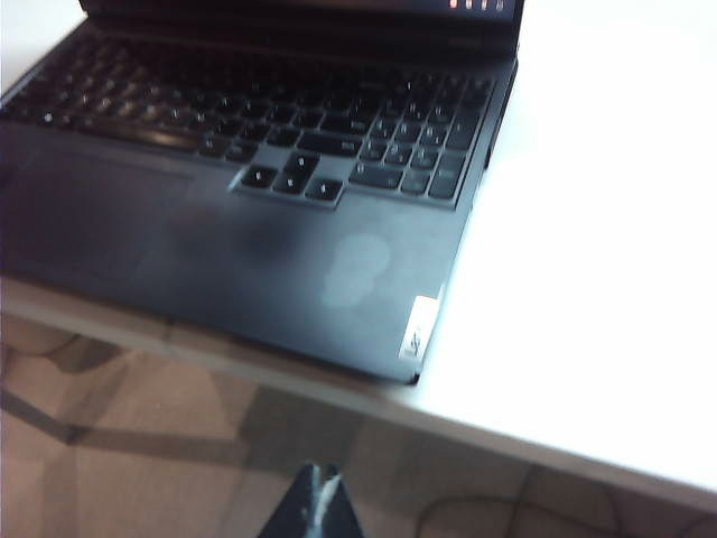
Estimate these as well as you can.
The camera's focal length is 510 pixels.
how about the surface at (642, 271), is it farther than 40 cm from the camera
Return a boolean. False
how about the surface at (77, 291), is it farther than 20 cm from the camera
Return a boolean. True
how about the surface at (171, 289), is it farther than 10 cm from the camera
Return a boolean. True
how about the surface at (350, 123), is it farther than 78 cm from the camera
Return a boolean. False
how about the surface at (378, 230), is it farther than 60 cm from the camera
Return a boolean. False
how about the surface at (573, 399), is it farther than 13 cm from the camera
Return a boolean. True
